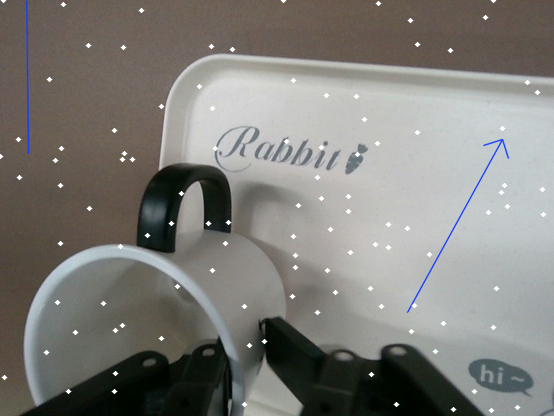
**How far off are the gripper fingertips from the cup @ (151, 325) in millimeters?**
64 millimeters

